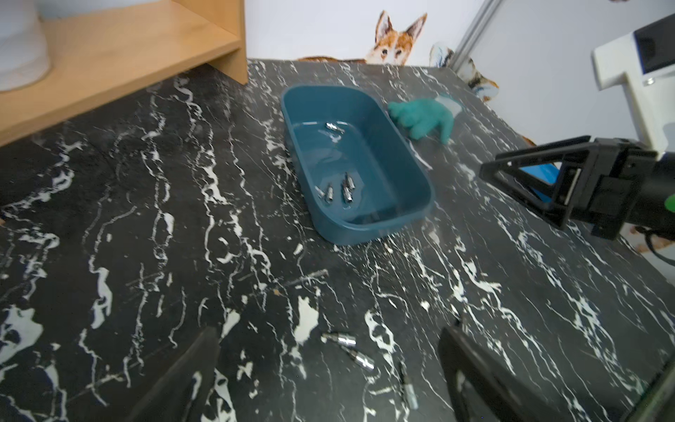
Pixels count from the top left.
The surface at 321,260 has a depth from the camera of 29 cm.
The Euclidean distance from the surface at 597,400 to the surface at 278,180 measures 46 cm.
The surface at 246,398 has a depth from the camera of 20 cm.
